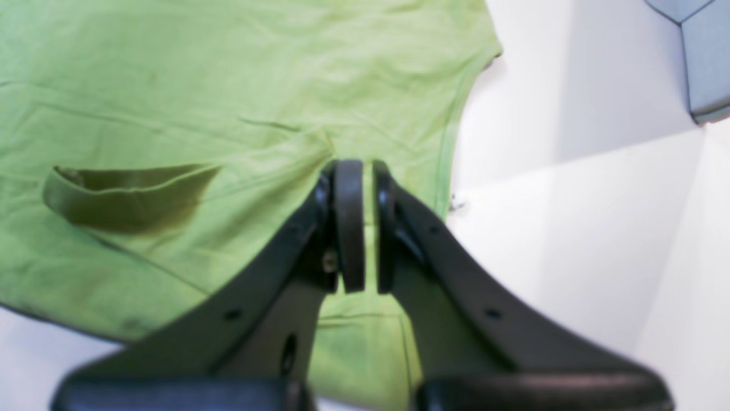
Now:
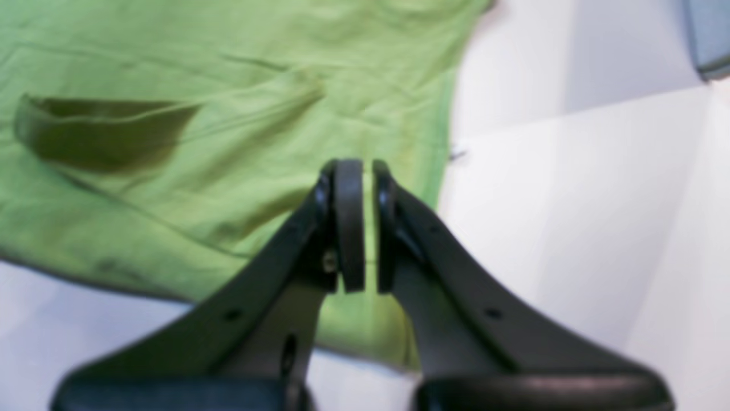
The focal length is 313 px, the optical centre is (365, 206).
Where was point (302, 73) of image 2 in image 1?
[314, 134]
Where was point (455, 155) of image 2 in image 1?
[454, 206]
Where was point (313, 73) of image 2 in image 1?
[324, 133]
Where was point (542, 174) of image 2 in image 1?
[540, 222]
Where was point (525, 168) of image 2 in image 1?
[524, 217]
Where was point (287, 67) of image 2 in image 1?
[300, 129]
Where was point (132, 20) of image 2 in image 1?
[159, 88]
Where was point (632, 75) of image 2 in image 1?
[624, 124]
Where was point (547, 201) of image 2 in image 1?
[546, 248]
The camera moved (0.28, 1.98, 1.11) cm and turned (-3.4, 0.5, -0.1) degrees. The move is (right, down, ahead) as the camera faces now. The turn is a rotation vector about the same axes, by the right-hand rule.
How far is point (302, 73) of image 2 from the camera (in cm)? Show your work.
Same point in image 1: (314, 134)
Lens distortion: small
With the camera's turn undone = (314, 134) rotated by (3.4, -0.5, 0.1) degrees = (311, 114)
Parallax in y = 114 − 73 = 41 px
Pixels from centre = 114 − 206 = -92 px
Depth = (focal length × move down − pixels from centre × move ahead) / parallax = (313 × 1.98 − (-92) × 1.11) / 41 = (619.74 − (-102.12)) / 41 = 721.86 / 41 = 17.6 cm
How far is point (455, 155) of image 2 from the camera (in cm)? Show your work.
Same point in image 1: (454, 206)
Lens distortion: small
With the camera's turn undone = (454, 206) rotated by (3.4, -0.5, 0.1) degrees = (451, 188)
Parallax in y = 188 − 155 = 33 px
Pixels from centre = 188 − 206 = -18 px
Depth = (focal length × move down − pixels from centre × move ahead) / parallax = (313 × 1.98 − (-18) × 1.11) / 33 = (619.74 − (-19.98)) / 33 = 639.72 / 33 = 19.4 cm
